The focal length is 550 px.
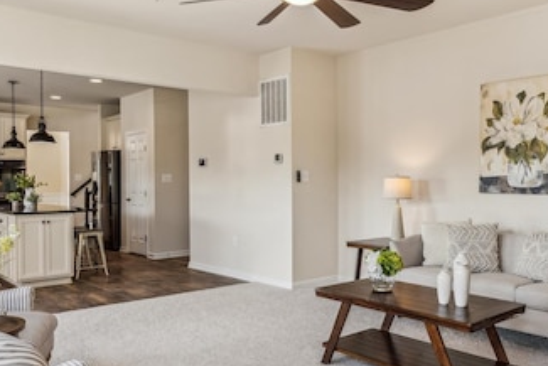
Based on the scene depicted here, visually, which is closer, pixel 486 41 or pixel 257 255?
pixel 486 41

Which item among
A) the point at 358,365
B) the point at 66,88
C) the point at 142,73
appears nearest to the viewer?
the point at 358,365

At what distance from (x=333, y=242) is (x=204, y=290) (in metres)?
1.59

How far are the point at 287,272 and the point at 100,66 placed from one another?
2.89 m

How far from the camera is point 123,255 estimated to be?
928 centimetres

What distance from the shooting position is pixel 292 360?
12.7ft

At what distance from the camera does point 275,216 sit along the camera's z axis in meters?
6.45

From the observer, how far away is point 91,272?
7.68 meters

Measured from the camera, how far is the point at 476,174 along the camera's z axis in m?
5.12

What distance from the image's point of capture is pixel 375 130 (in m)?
6.19

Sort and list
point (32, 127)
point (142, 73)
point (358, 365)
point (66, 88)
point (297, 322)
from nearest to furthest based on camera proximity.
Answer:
point (358, 365)
point (297, 322)
point (142, 73)
point (66, 88)
point (32, 127)

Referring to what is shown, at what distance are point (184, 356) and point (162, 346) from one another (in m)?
0.32

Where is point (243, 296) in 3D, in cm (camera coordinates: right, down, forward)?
(-30, 121, 592)

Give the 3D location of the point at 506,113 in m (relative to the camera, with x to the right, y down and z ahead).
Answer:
(2.13, -0.63, 4.80)

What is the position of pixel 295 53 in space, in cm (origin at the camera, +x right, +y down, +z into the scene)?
(27, -148, 629)

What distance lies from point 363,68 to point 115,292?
12.4 feet

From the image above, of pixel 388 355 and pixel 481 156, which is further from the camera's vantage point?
pixel 481 156

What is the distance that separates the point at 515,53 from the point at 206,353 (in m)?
3.68

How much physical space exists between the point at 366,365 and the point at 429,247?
1639 mm

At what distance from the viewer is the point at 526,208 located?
15.4ft

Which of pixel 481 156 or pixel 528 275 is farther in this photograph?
pixel 481 156

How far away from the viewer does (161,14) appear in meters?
5.11

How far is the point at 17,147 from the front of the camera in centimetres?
904
